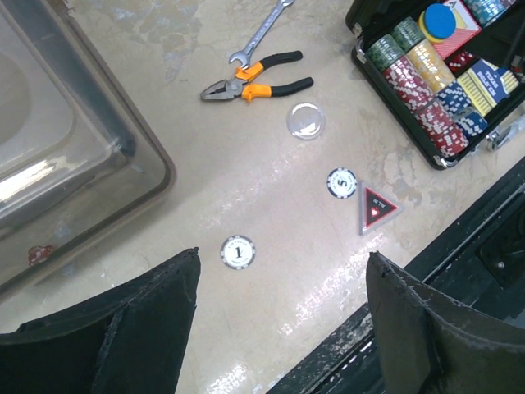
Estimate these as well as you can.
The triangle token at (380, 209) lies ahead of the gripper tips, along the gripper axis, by 0.22 meters.
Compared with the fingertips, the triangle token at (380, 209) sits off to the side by 0.11 meters right.
